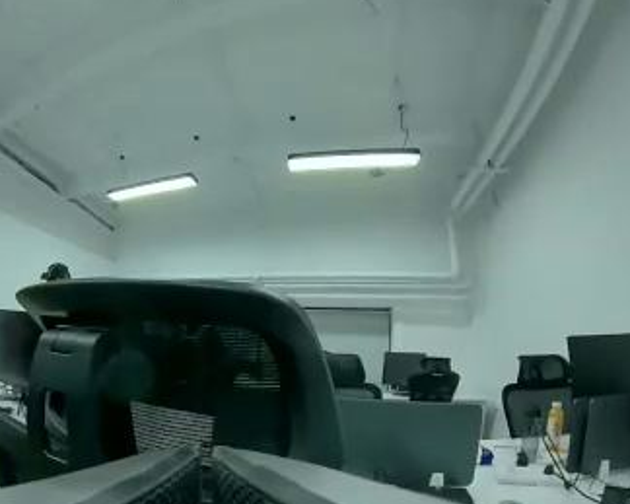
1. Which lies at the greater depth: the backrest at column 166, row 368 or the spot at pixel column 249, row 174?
The spot at pixel column 249, row 174
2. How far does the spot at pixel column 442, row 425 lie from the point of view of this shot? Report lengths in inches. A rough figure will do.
~32 in
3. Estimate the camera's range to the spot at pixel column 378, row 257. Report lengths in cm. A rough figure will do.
~390 cm
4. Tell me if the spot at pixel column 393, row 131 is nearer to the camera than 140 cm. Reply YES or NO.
NO
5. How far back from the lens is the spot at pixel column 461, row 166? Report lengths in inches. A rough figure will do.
~149 in
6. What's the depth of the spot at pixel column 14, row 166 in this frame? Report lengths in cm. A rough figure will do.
~250 cm
